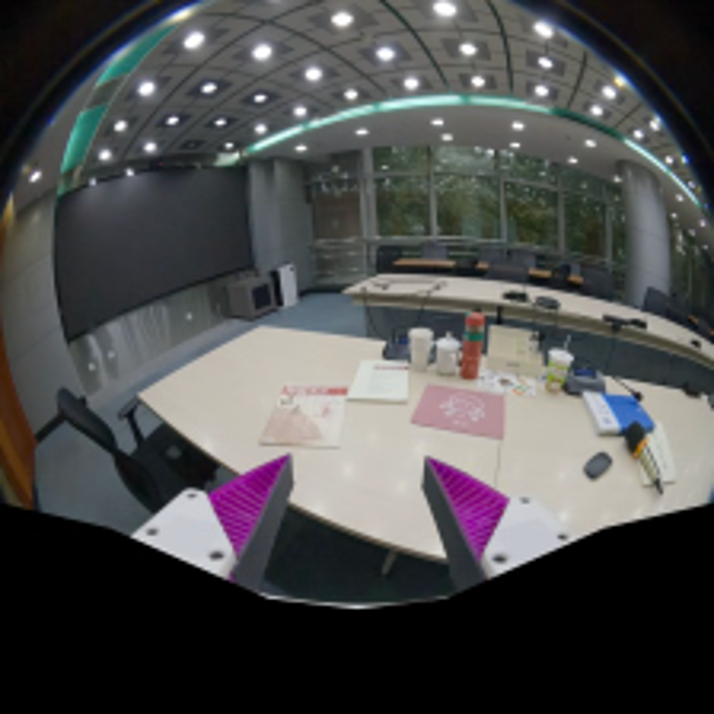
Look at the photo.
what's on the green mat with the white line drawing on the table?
the mat with the white line drawing is actually pinkish red, not green, and nothing seems to be sitting on it.

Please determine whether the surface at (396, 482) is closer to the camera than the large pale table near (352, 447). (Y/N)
Y

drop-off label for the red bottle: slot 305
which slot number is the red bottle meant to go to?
slot 305

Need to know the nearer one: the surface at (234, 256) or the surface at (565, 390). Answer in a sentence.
I'd say the surface at (565, 390).

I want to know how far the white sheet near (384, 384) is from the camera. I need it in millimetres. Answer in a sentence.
It's roughly 906 millimeters from the lens.

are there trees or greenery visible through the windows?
yes, you can see green foliage outside the windows.

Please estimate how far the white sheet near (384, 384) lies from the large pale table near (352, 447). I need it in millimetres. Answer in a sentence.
I get 294 millimeters.

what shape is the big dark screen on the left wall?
it's a rectangle, though the lens makes it look a bit curved.

